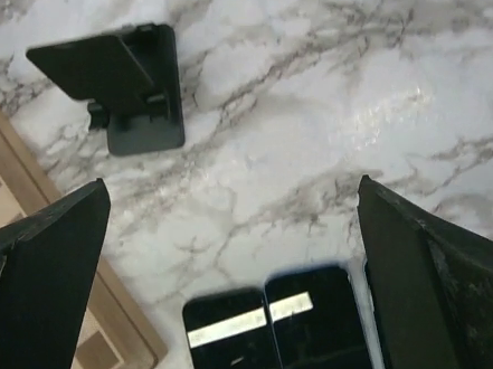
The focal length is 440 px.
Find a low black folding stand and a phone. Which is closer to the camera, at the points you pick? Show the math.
Low black folding stand: at (121, 71), depth ≈ 31.1 cm
Phone: at (230, 340), depth ≈ 35.8 cm
Depths: 31.1 < 35.8
Closer: low black folding stand
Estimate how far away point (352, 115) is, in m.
0.37
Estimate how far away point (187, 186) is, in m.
0.39
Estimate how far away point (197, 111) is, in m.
0.39
